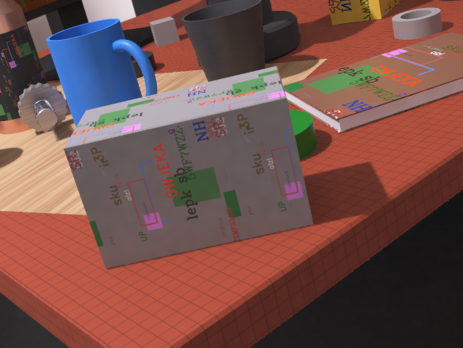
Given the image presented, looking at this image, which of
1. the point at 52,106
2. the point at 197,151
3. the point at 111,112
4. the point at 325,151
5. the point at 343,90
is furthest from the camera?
the point at 52,106

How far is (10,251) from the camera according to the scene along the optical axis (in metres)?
0.465

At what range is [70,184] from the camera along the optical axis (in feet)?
1.817

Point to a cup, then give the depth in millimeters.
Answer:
(227, 38), 658 millimeters

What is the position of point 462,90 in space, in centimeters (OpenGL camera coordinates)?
(17.9, 6.4, -53.8)

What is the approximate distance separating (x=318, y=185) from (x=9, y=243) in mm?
215

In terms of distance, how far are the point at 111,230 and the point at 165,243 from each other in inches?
1.26

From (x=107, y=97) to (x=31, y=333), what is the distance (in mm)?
1453

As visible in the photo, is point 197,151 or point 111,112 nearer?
point 197,151

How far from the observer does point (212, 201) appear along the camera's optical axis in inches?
15.48

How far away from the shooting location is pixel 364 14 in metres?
0.823

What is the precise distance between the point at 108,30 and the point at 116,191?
252 millimetres

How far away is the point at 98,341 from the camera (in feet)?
1.138

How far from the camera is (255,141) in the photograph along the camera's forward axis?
1.245ft

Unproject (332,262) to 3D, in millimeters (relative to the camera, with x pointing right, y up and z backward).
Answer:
(56, -49, -386)

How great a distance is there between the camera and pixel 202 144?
38.0 cm

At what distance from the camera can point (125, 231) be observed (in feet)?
1.312

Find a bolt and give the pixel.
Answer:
[42, 107]

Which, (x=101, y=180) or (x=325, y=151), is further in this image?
(x=325, y=151)
